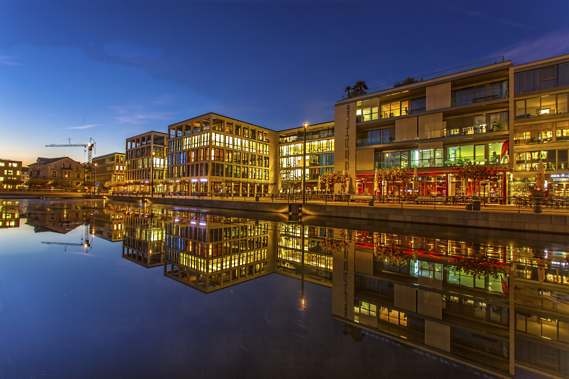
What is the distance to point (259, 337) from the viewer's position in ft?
10.0

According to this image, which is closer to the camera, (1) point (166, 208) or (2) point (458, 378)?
(2) point (458, 378)

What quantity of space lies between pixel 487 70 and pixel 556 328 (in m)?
32.6

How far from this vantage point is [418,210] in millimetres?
16172

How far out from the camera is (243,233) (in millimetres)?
11352

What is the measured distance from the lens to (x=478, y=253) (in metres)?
8.21

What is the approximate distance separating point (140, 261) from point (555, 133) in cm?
4068

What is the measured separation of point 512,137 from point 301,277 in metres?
30.6

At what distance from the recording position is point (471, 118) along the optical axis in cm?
2866

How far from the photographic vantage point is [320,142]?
57.3 meters

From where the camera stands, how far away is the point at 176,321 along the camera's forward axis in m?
3.45

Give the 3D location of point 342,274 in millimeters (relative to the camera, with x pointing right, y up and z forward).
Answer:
(1358, -1998, 5680)

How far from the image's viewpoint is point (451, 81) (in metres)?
28.4

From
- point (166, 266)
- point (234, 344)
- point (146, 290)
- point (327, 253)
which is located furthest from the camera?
point (327, 253)

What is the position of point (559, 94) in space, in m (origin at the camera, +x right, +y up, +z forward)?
(30.44, 10.48, 26.92)

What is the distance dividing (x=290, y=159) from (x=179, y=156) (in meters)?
29.5

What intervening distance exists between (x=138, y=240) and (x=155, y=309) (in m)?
6.91

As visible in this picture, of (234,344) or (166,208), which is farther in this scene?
(166,208)

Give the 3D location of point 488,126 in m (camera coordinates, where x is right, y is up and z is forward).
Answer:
(22.59, 7.02, 26.94)

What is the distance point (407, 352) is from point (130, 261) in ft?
22.7

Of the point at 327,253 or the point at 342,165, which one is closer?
the point at 327,253

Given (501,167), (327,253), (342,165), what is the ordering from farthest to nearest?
(342,165) > (501,167) > (327,253)

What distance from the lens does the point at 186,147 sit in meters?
62.4
